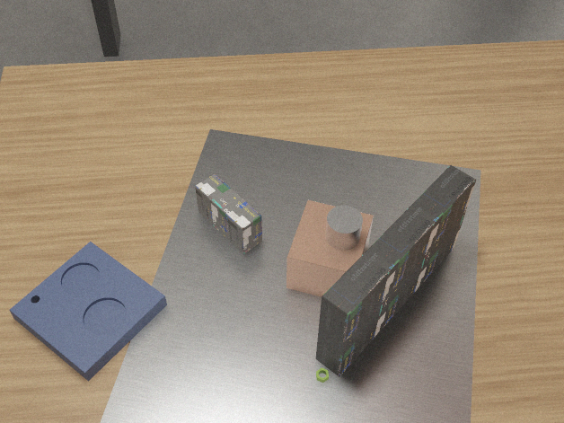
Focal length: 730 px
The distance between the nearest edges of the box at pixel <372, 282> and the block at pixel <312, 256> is 1.2 cm.
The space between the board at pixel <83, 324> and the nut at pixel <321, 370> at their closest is 19.1 cm.
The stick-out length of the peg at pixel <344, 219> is 3.1 cm.
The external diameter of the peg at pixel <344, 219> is 4.0 cm.
